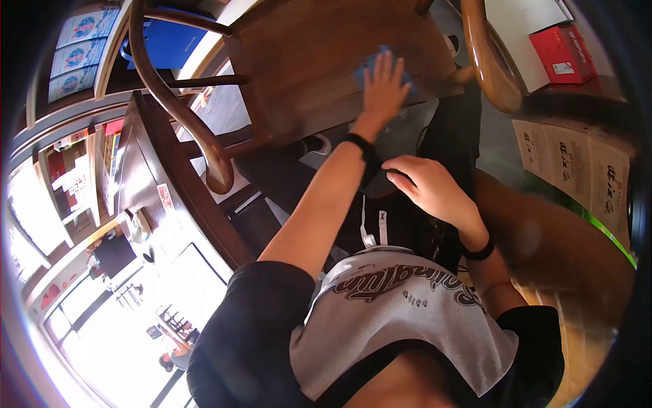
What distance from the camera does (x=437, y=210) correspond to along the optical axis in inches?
9.92

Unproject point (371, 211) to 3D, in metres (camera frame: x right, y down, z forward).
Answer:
(0.092, 0.014, 0.408)

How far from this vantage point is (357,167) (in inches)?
12.57

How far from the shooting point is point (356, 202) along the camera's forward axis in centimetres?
45.2

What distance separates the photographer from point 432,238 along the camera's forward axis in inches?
13.28

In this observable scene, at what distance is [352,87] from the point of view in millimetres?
443

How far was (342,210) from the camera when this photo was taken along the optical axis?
0.293 m

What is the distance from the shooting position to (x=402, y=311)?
0.165 m

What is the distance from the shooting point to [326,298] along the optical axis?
0.201 m

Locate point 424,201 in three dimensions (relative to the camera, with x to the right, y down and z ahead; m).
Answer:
(0.135, -0.003, 0.261)

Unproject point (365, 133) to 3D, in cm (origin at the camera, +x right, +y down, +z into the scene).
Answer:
(6.9, -12.3, 34.1)

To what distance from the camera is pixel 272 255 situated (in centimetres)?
21.3
